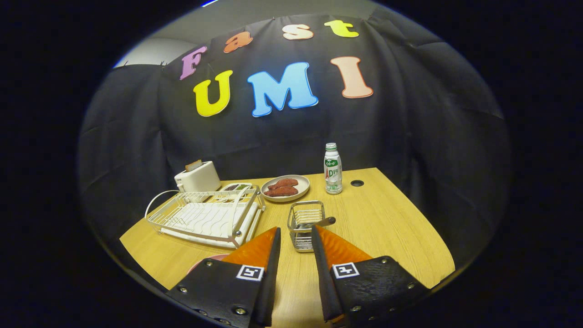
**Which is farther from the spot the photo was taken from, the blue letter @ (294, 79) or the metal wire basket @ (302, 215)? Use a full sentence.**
Of the blue letter @ (294, 79) and the metal wire basket @ (302, 215), the more remote from the camera is the blue letter.

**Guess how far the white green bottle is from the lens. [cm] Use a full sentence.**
The white green bottle appears at a camera distance of 48.5 cm.

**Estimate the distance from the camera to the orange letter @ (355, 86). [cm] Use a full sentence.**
The distance from the camera to the orange letter @ (355, 86) is 59.4 cm.

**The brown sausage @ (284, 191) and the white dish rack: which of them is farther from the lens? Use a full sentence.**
In terms of distance to the camera, between the brown sausage @ (284, 191) and the white dish rack the larger belongs to the brown sausage.

